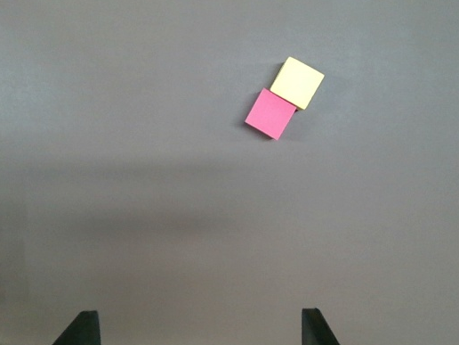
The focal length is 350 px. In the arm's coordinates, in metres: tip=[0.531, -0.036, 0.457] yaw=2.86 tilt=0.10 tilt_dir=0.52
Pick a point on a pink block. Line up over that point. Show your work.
Pink block: pixel (270, 113)
Where the gripper would land: (234, 173)
Error right in the picture: about 0.059 m
Error up in the picture: about 0.101 m
Picture right, in the arm's axes = (cos(yaw), sin(yaw)) = (cos(2.86), sin(2.86)) = (-0.961, 0.278)
Picture up, in the arm's axes = (-sin(yaw), cos(yaw)) = (-0.278, -0.961)
Move = error right * picture right + error up * picture up = 0.059 * (-0.961, 0.278) + 0.101 * (-0.278, -0.961) = (-0.085, -0.081) m
Goal = tip + move = (0.531, -0.036) + (-0.085, -0.081) = (0.446, -0.117) m
Distance to move = sqrt((-0.085)^2 + (-0.081)^2) = 0.117 m
Already lined up (within 0.02 m)? 0.117 >= 0.02, so no
